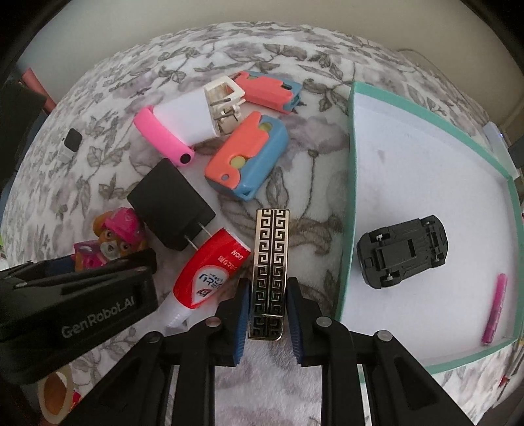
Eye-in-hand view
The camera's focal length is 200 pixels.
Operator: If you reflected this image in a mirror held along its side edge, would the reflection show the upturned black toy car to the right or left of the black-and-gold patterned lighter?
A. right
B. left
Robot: B
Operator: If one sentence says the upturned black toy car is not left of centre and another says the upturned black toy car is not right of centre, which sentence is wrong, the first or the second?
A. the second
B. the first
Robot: A
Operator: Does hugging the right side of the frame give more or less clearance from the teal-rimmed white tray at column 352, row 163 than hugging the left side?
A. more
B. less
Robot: B
